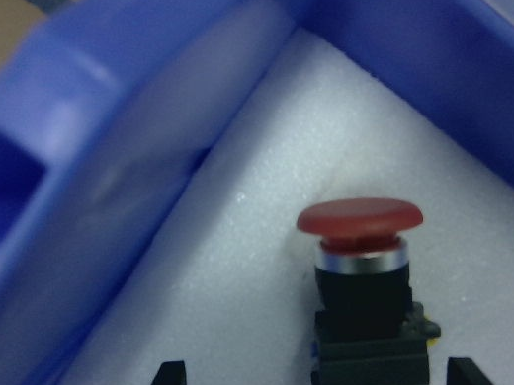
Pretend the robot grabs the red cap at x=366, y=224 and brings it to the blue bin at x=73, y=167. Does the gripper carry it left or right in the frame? left
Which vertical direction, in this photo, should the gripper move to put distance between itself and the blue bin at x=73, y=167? down
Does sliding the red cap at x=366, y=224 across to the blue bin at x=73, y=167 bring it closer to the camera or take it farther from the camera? closer
